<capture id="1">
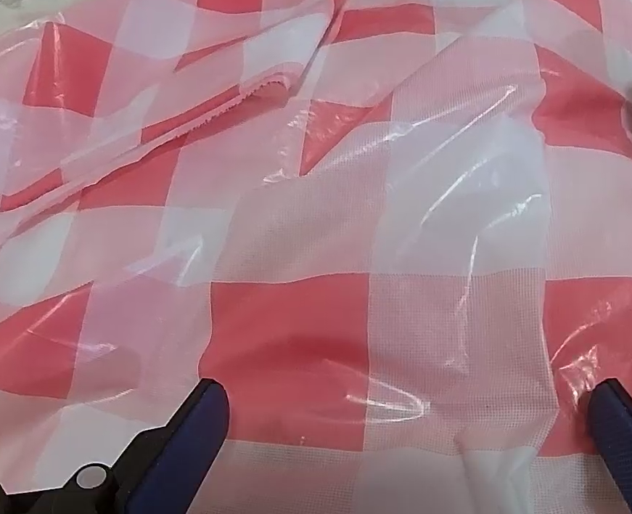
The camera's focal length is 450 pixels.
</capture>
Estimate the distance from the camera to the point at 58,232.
7.5 inches.
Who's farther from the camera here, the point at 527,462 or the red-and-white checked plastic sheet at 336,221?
The red-and-white checked plastic sheet at 336,221.
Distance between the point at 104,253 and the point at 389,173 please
4.7 inches.
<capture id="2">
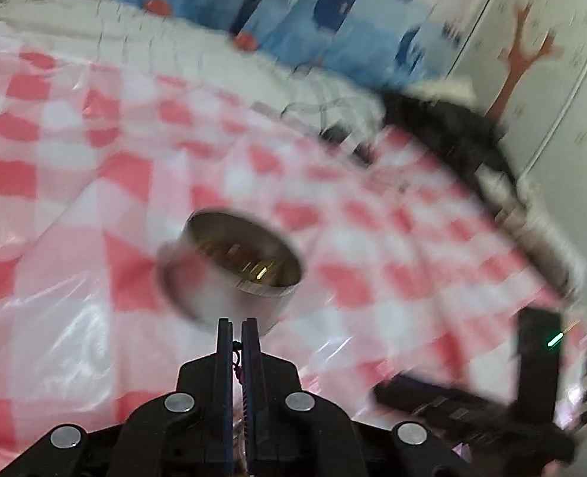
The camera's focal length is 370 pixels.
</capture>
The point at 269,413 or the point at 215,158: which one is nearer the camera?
The point at 269,413.
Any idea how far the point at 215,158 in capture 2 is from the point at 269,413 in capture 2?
14.4 inches.
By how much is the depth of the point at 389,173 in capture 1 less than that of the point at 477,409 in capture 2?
2.0 inches.
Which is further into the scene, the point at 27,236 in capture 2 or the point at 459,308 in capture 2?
The point at 459,308 in capture 2.
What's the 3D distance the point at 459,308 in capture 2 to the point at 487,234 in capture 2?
13.5 inches.
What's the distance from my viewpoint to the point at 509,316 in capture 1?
4.4 inches.
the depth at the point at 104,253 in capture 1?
6.8 inches.
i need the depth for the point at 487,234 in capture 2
27.2 inches.
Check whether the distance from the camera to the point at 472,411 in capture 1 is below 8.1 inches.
Yes.
